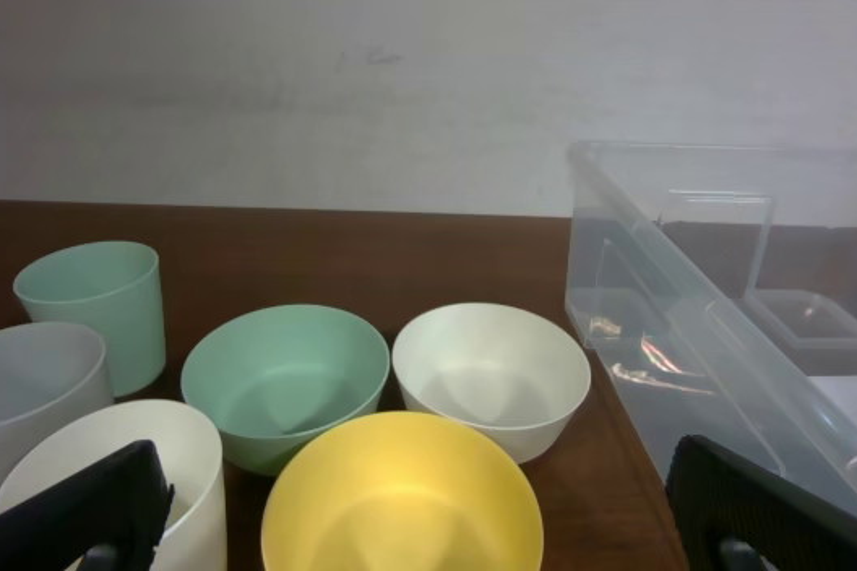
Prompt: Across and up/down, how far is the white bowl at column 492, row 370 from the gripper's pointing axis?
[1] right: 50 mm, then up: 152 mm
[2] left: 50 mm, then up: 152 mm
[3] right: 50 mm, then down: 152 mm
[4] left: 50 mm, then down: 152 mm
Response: [3] right: 50 mm, then down: 152 mm

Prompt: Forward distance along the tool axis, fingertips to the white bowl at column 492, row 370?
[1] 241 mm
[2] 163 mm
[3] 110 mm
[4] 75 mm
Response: [1] 241 mm

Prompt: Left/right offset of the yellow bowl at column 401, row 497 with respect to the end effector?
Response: left: 11 mm

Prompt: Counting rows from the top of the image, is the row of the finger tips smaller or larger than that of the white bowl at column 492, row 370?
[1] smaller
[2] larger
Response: [2] larger

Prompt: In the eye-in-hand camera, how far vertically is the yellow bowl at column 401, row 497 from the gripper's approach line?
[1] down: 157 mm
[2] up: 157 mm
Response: [1] down: 157 mm

